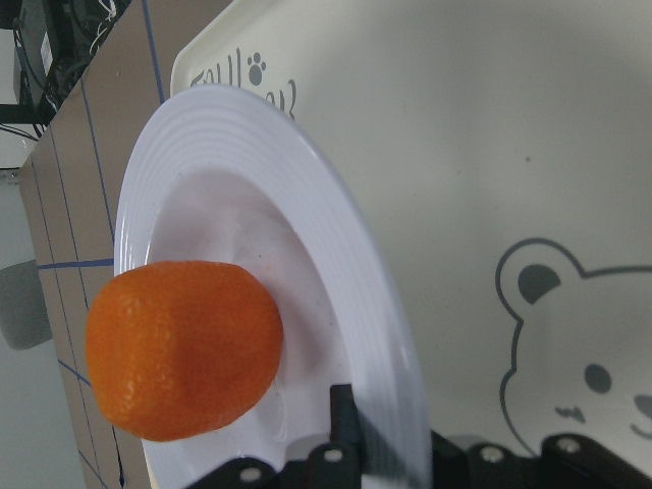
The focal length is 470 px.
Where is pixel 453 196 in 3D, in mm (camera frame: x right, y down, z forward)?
(53, -20, 200)

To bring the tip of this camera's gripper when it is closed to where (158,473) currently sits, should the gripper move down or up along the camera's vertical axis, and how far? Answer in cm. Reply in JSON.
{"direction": "down", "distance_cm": 6.2}

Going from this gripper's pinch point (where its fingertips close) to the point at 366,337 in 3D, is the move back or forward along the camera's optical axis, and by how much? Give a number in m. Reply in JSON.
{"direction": "back", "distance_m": 0.039}

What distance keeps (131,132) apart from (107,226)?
0.162 meters

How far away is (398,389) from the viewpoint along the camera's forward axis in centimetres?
11.4

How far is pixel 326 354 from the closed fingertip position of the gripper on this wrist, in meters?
0.027

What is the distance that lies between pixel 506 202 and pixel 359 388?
0.328 feet

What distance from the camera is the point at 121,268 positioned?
0.257 metres

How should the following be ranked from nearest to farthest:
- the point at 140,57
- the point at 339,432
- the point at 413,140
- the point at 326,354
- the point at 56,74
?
1. the point at 339,432
2. the point at 326,354
3. the point at 413,140
4. the point at 140,57
5. the point at 56,74

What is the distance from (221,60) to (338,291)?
24.8cm

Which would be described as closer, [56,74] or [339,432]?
[339,432]

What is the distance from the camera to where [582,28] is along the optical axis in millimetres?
154

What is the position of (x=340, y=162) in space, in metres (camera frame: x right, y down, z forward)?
(0.007, -0.043, 0.248)

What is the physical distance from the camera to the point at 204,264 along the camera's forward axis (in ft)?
0.636

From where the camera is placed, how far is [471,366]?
8.17 inches

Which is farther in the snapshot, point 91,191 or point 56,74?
point 56,74

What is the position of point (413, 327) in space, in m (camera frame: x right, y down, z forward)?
(0.041, 0.040, 0.229)

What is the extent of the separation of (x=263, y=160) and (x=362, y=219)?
0.043 m

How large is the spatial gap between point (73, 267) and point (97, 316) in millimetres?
661

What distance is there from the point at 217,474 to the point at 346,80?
19.0 cm

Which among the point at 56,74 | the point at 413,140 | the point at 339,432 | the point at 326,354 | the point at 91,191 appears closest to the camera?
the point at 339,432

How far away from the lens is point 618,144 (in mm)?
151

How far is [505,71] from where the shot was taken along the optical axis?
6.91 inches

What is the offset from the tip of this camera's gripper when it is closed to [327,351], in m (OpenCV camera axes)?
(-0.012, -0.018, 0.016)

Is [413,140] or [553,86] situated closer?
[553,86]

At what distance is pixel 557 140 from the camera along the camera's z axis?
16.5 centimetres

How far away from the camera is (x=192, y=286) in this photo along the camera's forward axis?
177 mm
